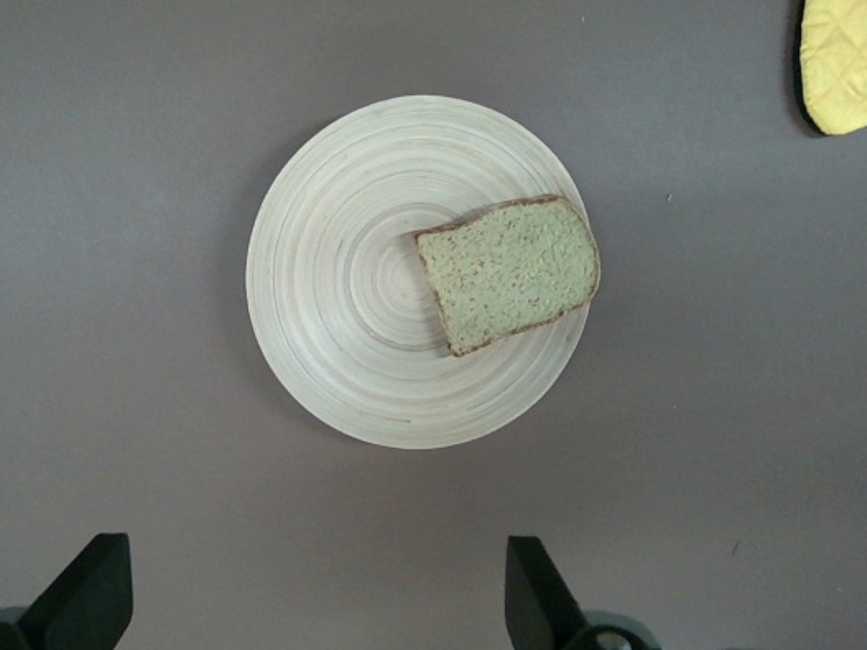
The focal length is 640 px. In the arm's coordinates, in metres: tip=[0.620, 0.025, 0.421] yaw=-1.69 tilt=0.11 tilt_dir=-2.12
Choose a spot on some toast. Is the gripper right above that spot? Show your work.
Toast: pixel (505, 272)
Where the gripper would land: (302, 343)
Offset right in the picture ≈ 0.177 m
Offset up in the picture ≈ 0.060 m
Picture right, in the arm's axes = (cos(yaw), sin(yaw)) = (cos(-1.69), sin(-1.69)) = (-0.119, -0.993)
Picture up, in the arm's axes = (-sin(yaw), cos(yaw)) = (0.993, -0.119)
Move = offset right · picture right + offset up · picture up = 0.177 · (-0.119, -0.993) + 0.060 · (0.993, -0.119) = (0.039, -0.183) m
Target = tip + move = (0.620, 0.025) + (0.039, -0.183) = (0.659, -0.158) m
Distance to move = √(0.039² + (-0.183)²) = 0.187 m
Lined up (within 0.02 m)? 0.187 ≥ 0.02, so no
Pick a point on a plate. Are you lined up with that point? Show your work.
Plate: pixel (336, 278)
Where the gripper would land: (302, 343)
Offset right in the picture ≈ 0.031 m
Offset up in the picture ≈ 0.056 m
Picture right, in the arm's axes = (cos(yaw), sin(yaw)) = (cos(-1.69), sin(-1.69)) = (-0.119, -0.993)
Picture up, in the arm's axes = (-sin(yaw), cos(yaw)) = (0.993, -0.119)
Move = offset right · picture right + offset up · picture up = 0.031 · (-0.119, -0.993) + 0.056 · (0.993, -0.119) = (0.052, -0.037) m
Target = tip + move = (0.620, 0.025) + (0.052, -0.037) = (0.672, -0.012) m
Distance to move = √(0.052² + (-0.037)²) = 0.064 m
Lined up (within 0.02 m)? 0.064 ≥ 0.02, so no
